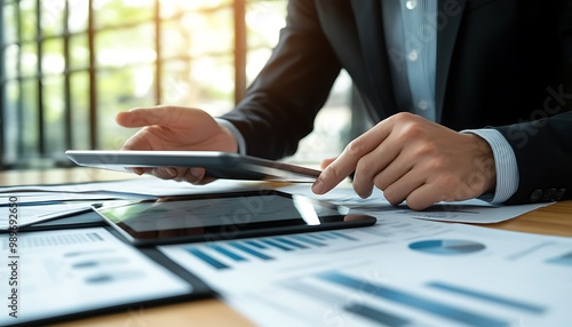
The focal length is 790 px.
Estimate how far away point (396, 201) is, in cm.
76.6
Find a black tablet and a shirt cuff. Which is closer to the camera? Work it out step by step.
Black tablet: at (224, 217), depth ≈ 65.6 cm
Shirt cuff: at (500, 164), depth ≈ 77.3 cm
Compare the depths: 65.6 < 77.3
Closer: black tablet
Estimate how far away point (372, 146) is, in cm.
76.9
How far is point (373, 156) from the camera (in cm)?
75.8
